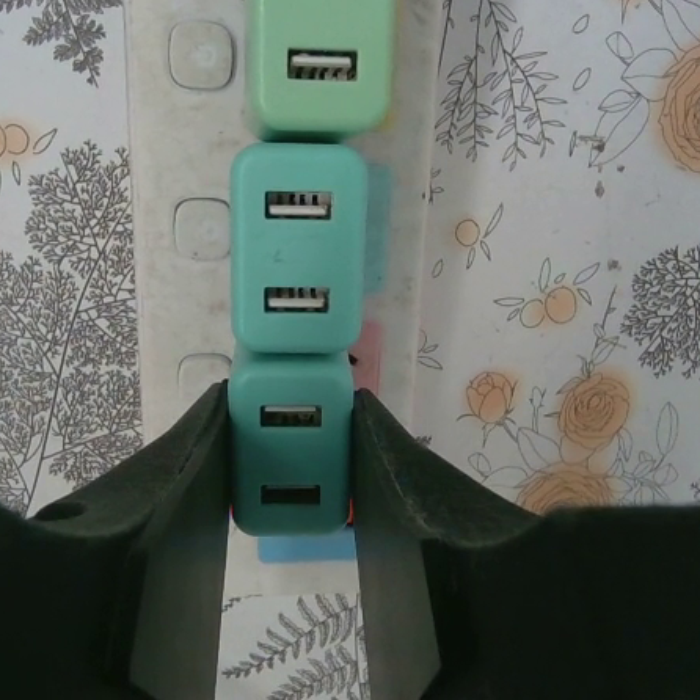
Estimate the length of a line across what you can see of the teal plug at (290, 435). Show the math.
Physical size: about 3.8 cm
Edges: (290, 357), (290, 534)
Apparent size = 534 - 357 = 177 px
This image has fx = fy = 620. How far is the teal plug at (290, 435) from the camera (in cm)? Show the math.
Distance = focal length * physical size / apparent size = 620 * 3.8 / 177 = 13.3 cm
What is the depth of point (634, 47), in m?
0.188
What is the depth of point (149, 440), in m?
0.171
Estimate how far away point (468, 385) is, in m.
0.211
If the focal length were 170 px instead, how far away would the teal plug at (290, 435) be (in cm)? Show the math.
Distance = focal length * physical size / apparent size = 170 * 3.8 / 177 = 3.6 cm
